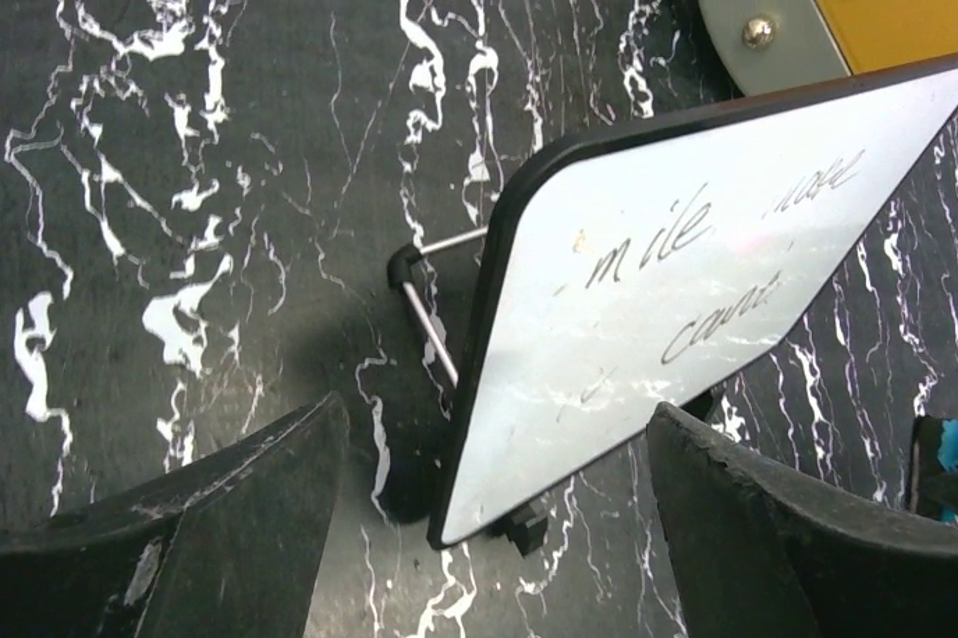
Does aligning the hand with the whiteboard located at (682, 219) involve moving right?
(A) No (B) Yes

B

how far in front of the tool tip is the whiteboard, along the approach
(A) 46 mm (B) 17 mm (C) 28 mm (D) 75 mm

D

